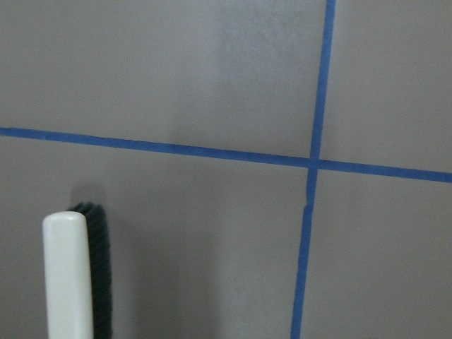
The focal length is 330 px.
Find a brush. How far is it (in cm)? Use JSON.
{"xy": [75, 232], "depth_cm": 29.0}
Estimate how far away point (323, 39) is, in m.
0.344
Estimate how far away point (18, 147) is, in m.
0.351
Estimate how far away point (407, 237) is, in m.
0.333
